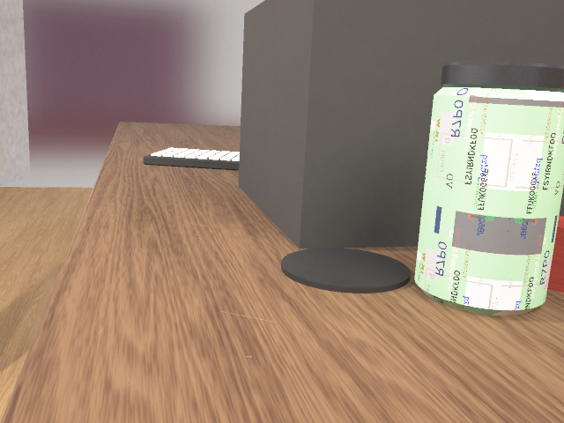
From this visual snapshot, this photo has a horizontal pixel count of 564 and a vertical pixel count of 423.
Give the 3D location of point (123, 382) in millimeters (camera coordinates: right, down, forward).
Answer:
(-68, 74, 243)

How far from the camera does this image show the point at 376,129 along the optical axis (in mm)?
458

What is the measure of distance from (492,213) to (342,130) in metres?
0.162

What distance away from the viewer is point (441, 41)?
45.5cm

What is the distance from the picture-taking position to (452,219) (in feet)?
1.101

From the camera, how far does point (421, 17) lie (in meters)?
0.447

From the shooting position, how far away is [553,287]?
15.40 inches

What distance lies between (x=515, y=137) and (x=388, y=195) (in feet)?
0.555

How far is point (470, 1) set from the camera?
45.4 cm

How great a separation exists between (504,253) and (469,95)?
0.094 meters

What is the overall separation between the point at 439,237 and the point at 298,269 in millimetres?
104

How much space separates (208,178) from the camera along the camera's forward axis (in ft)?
2.629

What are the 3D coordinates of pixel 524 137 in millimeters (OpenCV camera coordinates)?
(136, -42, 311)

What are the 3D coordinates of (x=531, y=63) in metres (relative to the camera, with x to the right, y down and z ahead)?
(0.139, -0.082, 0.307)

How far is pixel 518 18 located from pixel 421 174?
15.4cm

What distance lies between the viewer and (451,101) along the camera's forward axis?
32.9 centimetres

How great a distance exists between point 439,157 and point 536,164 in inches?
2.17

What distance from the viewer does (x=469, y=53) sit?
18.25 inches
